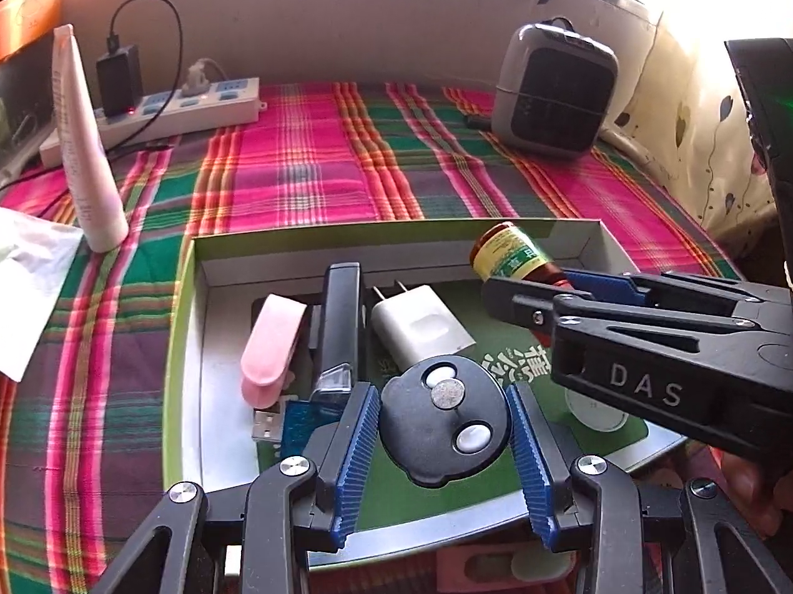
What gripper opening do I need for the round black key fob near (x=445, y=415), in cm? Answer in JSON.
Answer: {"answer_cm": 3.9}
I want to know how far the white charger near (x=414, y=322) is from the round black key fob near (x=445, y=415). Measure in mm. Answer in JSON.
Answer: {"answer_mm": 64}
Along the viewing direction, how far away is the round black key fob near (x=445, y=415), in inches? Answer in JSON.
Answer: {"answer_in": 4.3}
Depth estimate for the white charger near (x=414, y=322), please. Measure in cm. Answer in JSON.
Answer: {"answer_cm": 16.9}
